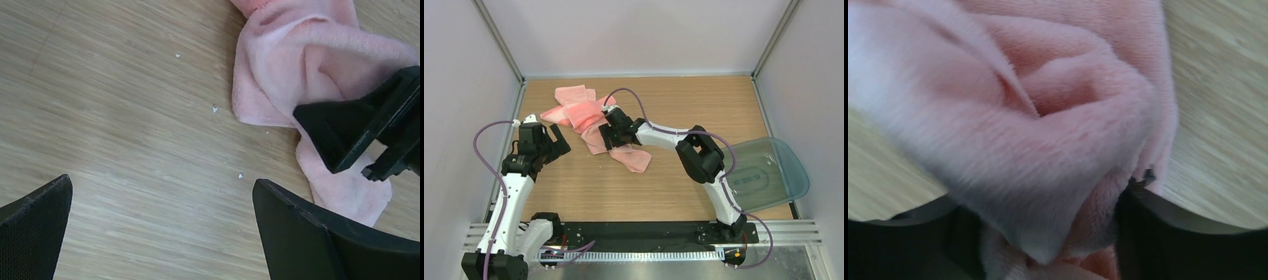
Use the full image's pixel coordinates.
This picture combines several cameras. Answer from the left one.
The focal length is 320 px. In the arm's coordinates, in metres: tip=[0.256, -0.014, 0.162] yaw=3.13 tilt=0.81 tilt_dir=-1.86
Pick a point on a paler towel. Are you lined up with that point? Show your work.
Paler towel: pixel (293, 54)
Where the gripper would land if lowered vertically: (120, 148)
Offset right in the image ≈ 0.147 m
Offset up in the image ≈ 0.085 m
Image right, in the arm's axes = (cos(yaw), sin(yaw)) = (cos(3.13), sin(3.13)) = (-1.000, 0.012)
Image up, in the arm's axes = (-sin(yaw), cos(yaw)) = (-0.012, -1.000)
Move = offset right × image right + offset up × image up = 0.147 × (-1.000, 0.012) + 0.085 × (-0.012, -1.000) = (-0.148, -0.083) m
Goal = tip + move = (0.256, -0.014) + (-0.148, -0.083) = (0.108, -0.097) m
Length of the move = √((-0.148)² + (-0.083)²) = 0.170 m
Lined up (within 0.02 m)? 0.170 ≥ 0.02, so no
